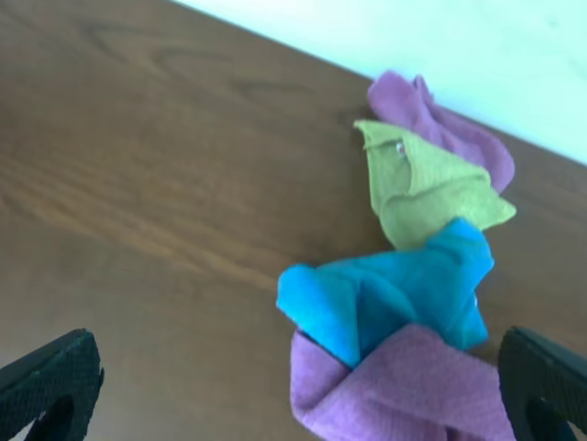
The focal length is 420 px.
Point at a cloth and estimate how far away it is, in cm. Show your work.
Pixel: (402, 102)
Endpoints: (374, 81), (513, 167)
Span in pixels = sqrt((513 - 374)**2 + (167 - 81)**2) = 163 px
Physical span ~ 20.7 cm
Distance from the camera = focal length * physical span / span in pixels = 420 * 20.7 / 163 = 53.3 cm
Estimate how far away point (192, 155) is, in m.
0.460
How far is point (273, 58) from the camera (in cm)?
56.2
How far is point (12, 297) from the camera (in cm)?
35.0
